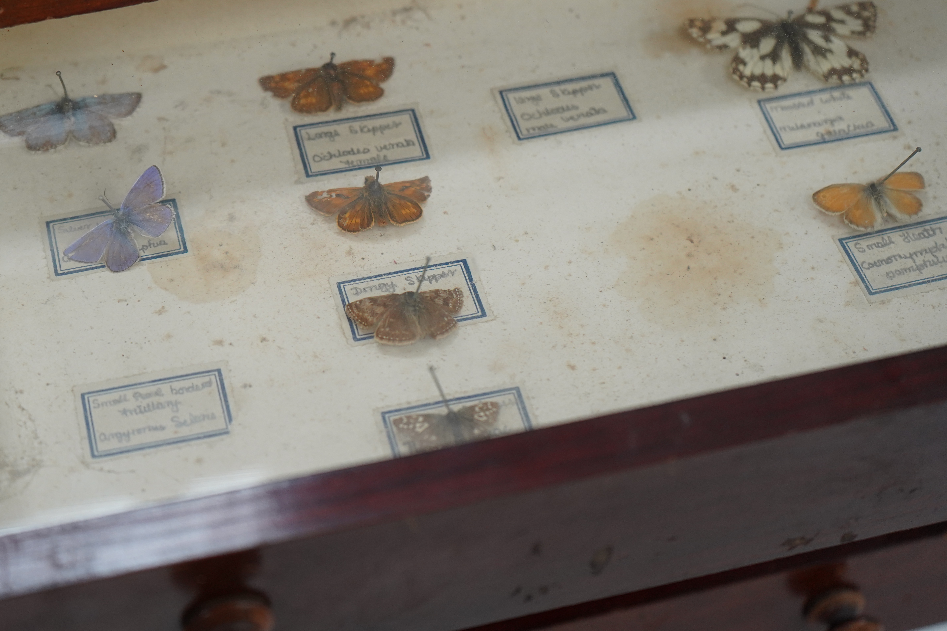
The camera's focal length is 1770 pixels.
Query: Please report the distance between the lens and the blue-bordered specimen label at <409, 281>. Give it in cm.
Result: Its depth is about 37.6 centimetres.
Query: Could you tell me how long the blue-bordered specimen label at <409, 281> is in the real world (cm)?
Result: Approximately 3.0 centimetres.
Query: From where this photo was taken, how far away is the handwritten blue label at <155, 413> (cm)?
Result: Looks like 35.4 centimetres.
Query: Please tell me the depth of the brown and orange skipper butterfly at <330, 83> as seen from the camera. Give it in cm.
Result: About 40.7 centimetres from the camera.
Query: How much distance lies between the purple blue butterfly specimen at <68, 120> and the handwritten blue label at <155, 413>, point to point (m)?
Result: Around 0.079 metres, point to point.
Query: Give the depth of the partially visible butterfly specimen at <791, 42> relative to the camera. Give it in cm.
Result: The camera is 41.7 centimetres from the partially visible butterfly specimen at <791, 42>.
